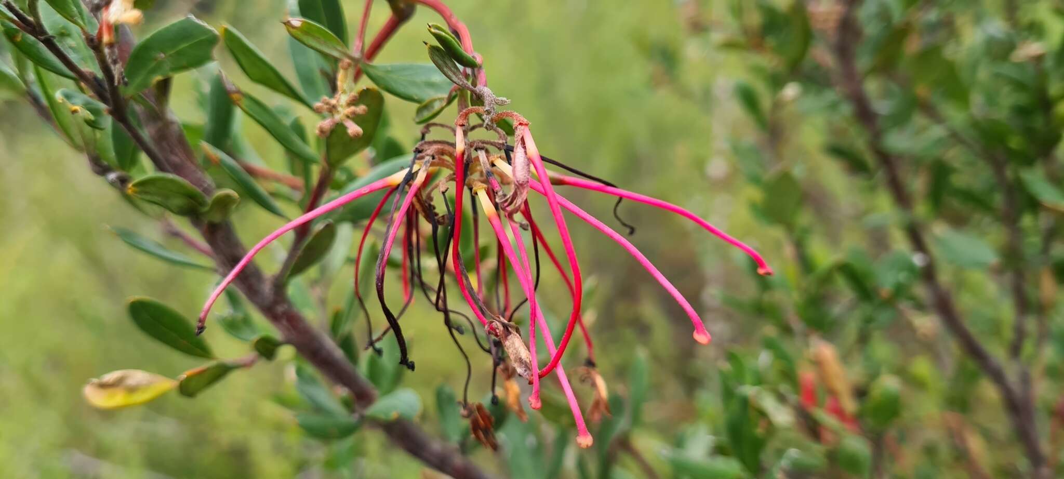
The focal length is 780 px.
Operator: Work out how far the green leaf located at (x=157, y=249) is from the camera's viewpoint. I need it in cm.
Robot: 11.6 cm.
